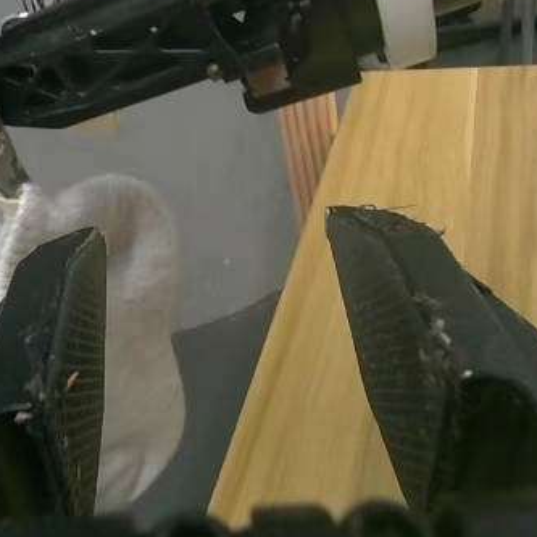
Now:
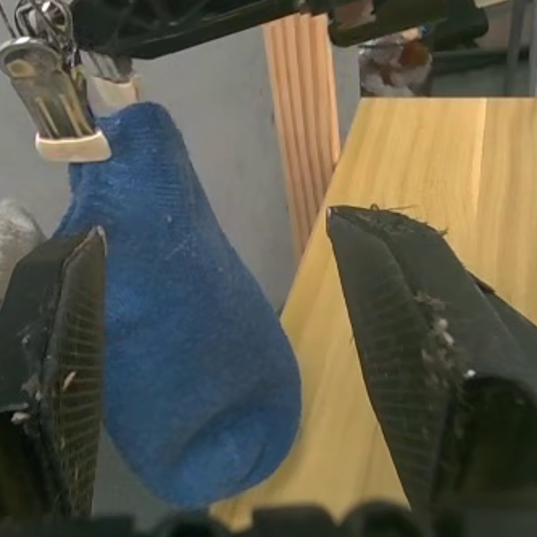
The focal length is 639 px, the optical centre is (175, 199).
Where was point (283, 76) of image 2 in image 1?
hidden
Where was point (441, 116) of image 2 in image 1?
[434, 87]
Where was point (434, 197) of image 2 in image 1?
[429, 163]
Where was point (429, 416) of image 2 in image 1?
on the gripper
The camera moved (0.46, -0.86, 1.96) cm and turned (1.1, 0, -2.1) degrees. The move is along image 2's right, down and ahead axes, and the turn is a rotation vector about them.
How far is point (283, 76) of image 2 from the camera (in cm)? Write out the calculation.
Same point in image 1: hidden, so can't triangulate
Depth ~ 43.9 cm
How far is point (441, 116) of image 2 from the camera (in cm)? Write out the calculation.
Same point in image 1: (434, 87)
Lens distortion: small
Corrected for the turn = (434, 87) rotated by (-1.1, 0, 2.1) degrees = (437, 109)
Disparity in y = 109 - 116 = -7 px, too small to triangulate
Depth ~ 49.4 cm
